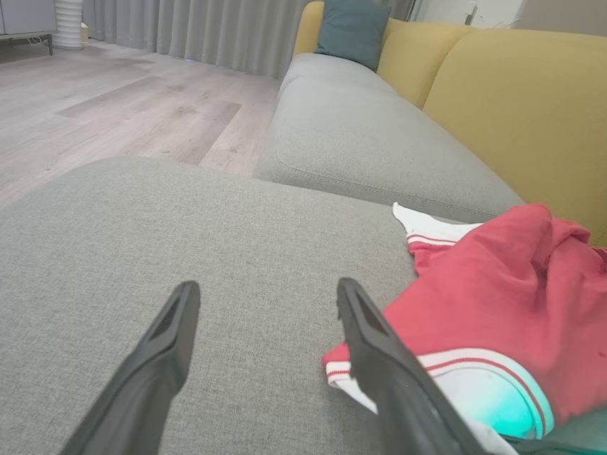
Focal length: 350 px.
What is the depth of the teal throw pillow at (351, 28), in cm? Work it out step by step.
Physical span ≈ 43.7 cm
Endpoints: (321, 22), (383, 36)
Span in the image = sqrt((383 - 321)^2 + (36 - 22)^2) = 64 px
Distance from the camera = focal length * physical span / span in the image = 350 * 43.7 / 64 = 239.0 cm
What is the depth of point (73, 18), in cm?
262.2
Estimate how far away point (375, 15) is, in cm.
231.5
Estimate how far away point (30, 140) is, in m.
1.27
